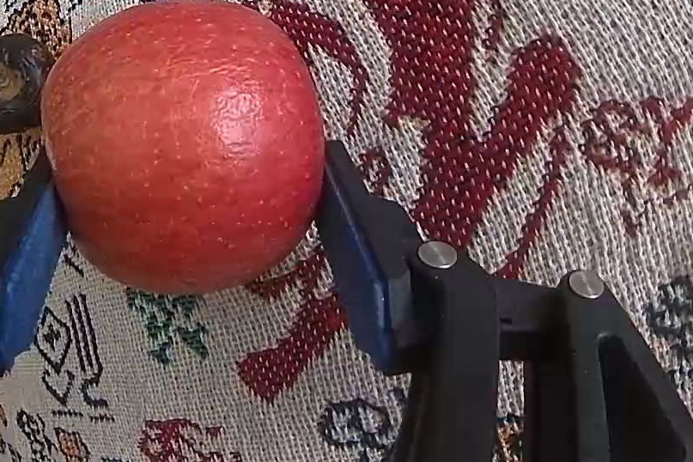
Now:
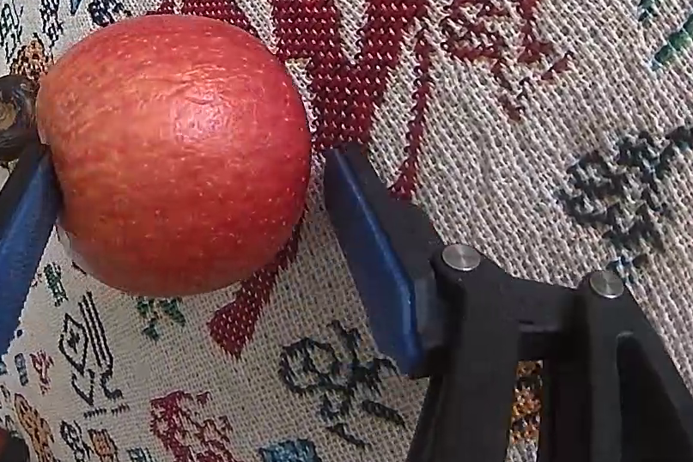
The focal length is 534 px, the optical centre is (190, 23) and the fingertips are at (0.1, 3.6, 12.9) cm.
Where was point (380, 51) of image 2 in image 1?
[513, 134]
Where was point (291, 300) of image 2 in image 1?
[351, 360]
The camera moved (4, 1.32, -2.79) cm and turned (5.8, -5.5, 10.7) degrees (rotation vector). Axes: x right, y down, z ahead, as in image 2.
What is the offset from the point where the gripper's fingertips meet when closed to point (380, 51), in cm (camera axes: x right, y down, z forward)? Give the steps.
Same point in image 1: (513, 134)
Lens distortion: too large to triangulate
Depth: about 11.7 cm
Right of the camera: about 4.4 cm
Down from the camera: about 0.6 cm
From the fingertips = (right, down, depth) - fingertips = (4.4, 0.6, 11.7) - (0.1, 3.6, 12.9) = (4.3, -3.0, -1.2) cm
Between the fingers? no
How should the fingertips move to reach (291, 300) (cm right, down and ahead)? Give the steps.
Same point in image 1: (351, 360)
Lens distortion: too large to triangulate
Depth: about 12.5 cm
Right of the camera: about 2.6 cm
Down from the camera: about 7.3 cm
From the fingertips = (right, down, depth) - fingertips = (2.6, 7.3, 12.5) - (0.1, 3.6, 12.9) = (2.5, 3.7, -0.4) cm
Between the fingers? no
